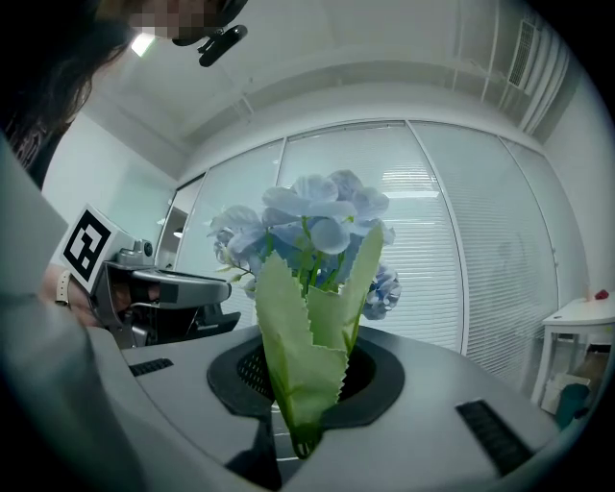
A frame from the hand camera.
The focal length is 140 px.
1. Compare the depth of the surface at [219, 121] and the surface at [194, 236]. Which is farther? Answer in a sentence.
Of the two, the surface at [219, 121] and the surface at [194, 236], the farther is the surface at [219, 121].
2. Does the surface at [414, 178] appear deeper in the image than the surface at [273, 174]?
no
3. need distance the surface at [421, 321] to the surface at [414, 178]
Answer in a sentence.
A straight line from the surface at [421, 321] to the surface at [414, 178] would be 78.8 centimeters long.
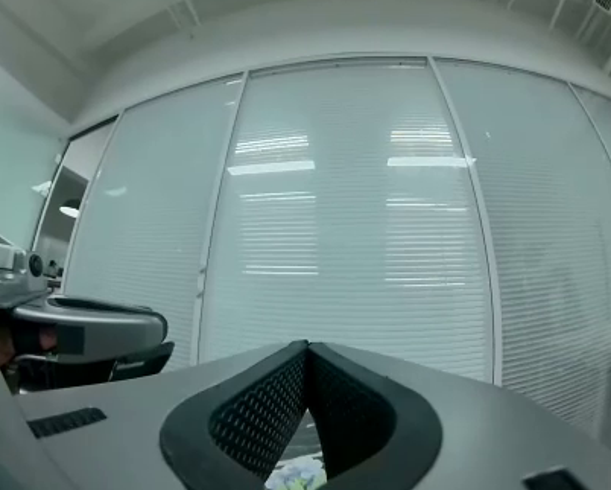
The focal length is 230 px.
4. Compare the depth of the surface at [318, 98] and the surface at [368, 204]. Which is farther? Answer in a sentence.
Of the two, the surface at [318, 98] and the surface at [368, 204], the farther is the surface at [318, 98].
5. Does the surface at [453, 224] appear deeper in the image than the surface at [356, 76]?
no
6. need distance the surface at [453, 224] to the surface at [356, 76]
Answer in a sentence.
A straight line from the surface at [453, 224] to the surface at [356, 76] would be 90.6 centimeters long.
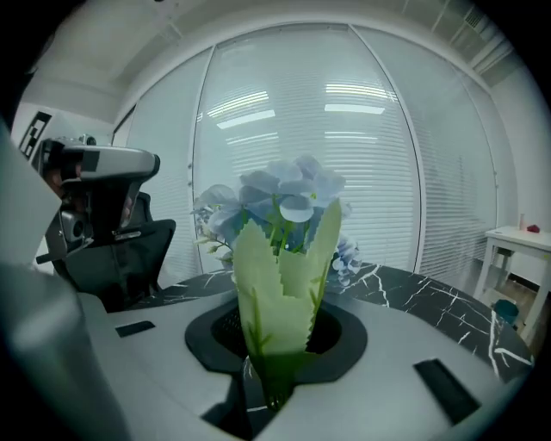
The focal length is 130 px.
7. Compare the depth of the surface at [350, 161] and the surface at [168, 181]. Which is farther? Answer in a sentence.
Of the two, the surface at [350, 161] and the surface at [168, 181], the farther is the surface at [168, 181].
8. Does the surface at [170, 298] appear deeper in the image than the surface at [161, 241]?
no
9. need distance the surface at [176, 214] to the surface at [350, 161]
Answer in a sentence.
A straight line from the surface at [176, 214] to the surface at [350, 161] would be 89.9 centimeters long.
